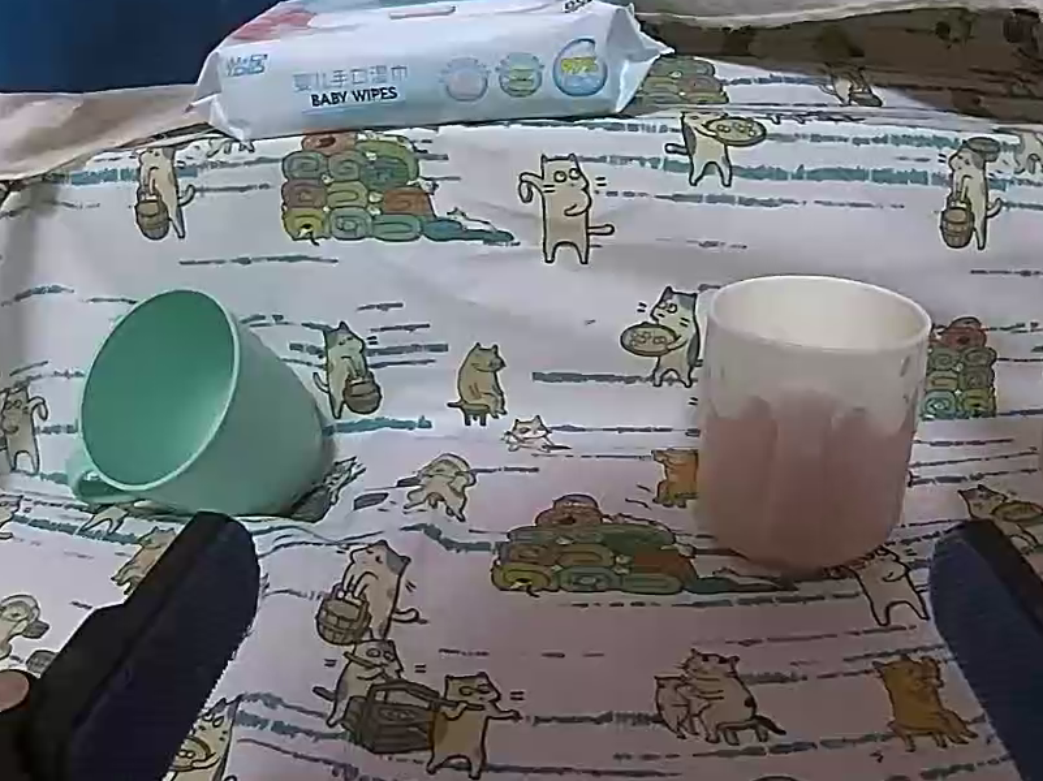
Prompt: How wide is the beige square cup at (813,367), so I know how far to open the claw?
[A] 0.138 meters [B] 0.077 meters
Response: [B] 0.077 meters

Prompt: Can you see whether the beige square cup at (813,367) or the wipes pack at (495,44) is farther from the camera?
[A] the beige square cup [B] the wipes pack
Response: [B] the wipes pack

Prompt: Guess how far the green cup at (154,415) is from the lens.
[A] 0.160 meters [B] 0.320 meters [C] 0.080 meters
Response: [B] 0.320 meters

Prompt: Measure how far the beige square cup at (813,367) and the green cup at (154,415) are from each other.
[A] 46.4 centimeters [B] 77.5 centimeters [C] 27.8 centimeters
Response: [C] 27.8 centimeters

